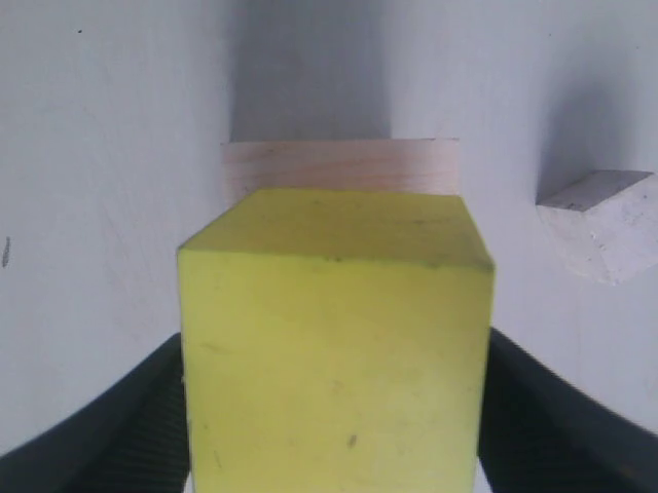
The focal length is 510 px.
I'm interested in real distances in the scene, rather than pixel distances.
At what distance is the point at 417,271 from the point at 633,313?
250mm

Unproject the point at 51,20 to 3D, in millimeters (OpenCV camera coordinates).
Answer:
(-119, -89, 222)

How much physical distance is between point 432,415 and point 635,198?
18.4 centimetres

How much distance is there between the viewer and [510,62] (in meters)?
0.255

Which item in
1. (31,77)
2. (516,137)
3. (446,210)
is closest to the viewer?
(446,210)

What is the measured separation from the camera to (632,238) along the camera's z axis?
232mm

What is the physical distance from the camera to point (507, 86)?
0.256m

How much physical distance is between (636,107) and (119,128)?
26.0 cm

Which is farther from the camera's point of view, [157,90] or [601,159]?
[601,159]

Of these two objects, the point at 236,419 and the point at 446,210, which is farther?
the point at 446,210

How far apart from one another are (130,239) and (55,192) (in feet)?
0.125

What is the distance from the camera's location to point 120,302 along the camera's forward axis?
0.787ft

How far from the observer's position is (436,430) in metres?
0.098

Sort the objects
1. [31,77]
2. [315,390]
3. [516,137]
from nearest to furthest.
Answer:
1. [315,390]
2. [31,77]
3. [516,137]

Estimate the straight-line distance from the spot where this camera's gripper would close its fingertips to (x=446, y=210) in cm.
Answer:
5.0

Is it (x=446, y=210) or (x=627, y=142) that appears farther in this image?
(x=627, y=142)

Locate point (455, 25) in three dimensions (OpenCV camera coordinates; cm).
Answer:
(6.3, -9.8, 24.8)

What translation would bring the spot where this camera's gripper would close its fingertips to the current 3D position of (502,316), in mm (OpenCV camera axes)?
(91, 15, 150)

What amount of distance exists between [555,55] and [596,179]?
66 millimetres

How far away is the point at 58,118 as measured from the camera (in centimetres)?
22.6

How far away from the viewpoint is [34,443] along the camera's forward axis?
0.075 metres

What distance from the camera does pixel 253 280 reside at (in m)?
0.095

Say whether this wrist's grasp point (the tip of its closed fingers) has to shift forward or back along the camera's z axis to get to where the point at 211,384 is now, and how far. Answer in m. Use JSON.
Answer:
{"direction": "back", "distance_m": 0.018}

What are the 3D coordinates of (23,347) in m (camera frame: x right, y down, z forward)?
(-0.140, 0.056, 0.236)

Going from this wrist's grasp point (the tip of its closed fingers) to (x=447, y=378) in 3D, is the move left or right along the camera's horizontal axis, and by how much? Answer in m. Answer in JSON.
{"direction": "right", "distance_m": 0.021}

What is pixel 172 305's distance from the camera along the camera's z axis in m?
0.243

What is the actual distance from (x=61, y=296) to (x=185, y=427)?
0.161 metres
